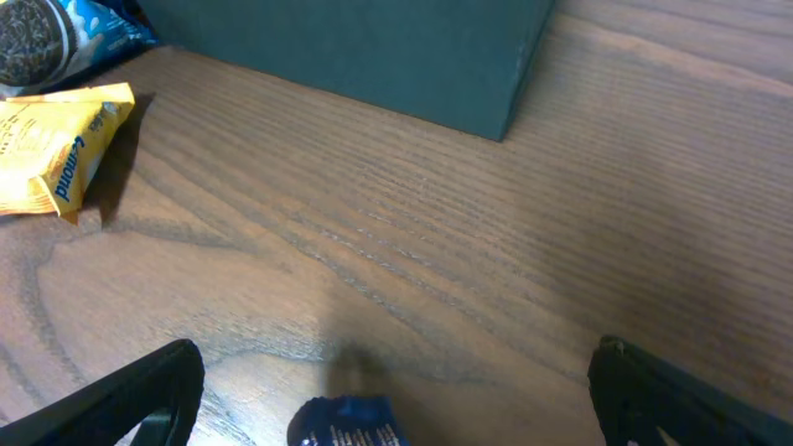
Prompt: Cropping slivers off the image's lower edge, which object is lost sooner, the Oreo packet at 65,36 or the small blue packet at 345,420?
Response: The small blue packet

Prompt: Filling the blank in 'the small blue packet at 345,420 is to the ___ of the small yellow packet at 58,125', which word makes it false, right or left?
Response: Left

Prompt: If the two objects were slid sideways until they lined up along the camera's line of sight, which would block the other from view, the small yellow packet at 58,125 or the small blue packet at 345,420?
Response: The small blue packet

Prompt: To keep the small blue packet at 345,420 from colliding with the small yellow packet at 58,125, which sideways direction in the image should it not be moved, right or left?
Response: Left

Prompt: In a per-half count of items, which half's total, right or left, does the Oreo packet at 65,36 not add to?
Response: Right

